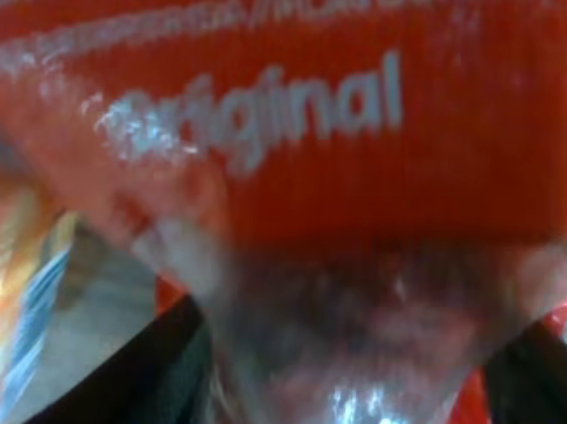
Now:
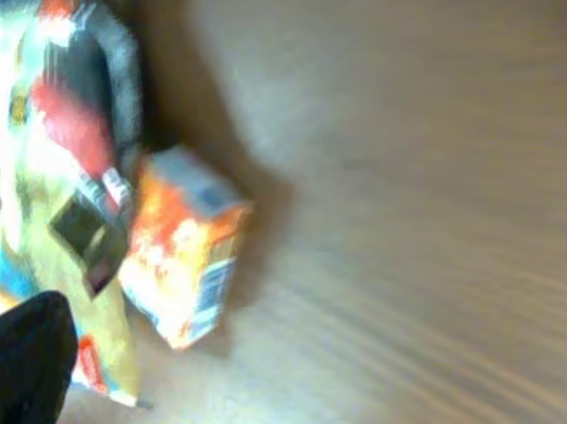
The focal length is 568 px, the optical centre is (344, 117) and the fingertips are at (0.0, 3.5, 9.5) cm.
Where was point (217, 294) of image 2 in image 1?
[47, 310]
